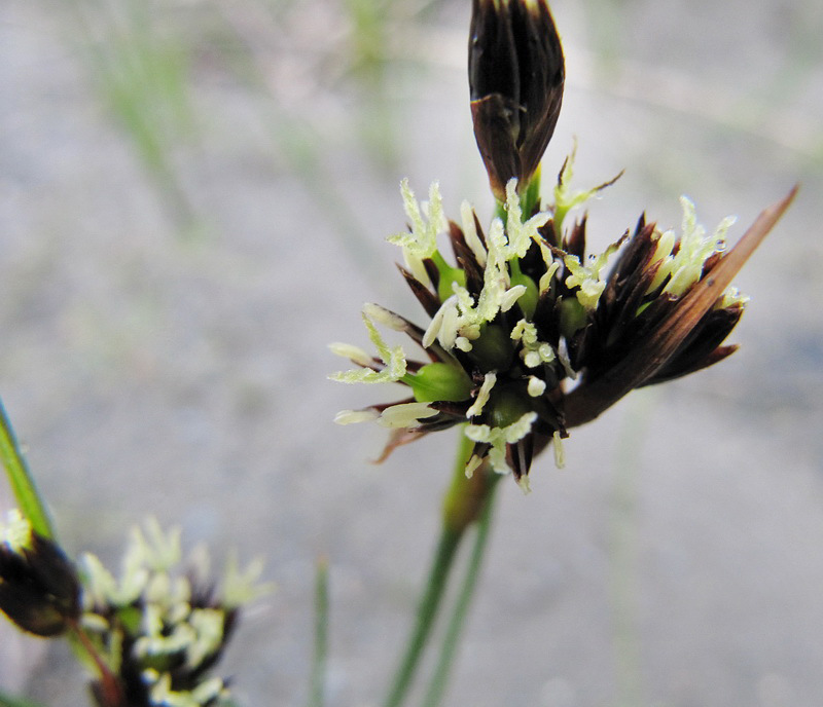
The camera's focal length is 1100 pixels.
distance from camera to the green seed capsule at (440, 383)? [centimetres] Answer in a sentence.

Along the camera's viewing axis, the green seed capsule at (440, 383) is 3.3 cm out.

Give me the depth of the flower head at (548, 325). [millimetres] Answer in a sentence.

The flower head at (548, 325) lies at roughly 33 mm from the camera.

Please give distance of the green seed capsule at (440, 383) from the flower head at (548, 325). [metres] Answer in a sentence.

Between the green seed capsule at (440, 383) and the flower head at (548, 325), the distance is 0.004 m.

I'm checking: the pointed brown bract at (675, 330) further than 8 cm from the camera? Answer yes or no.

no

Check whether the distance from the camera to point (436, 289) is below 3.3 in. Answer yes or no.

yes

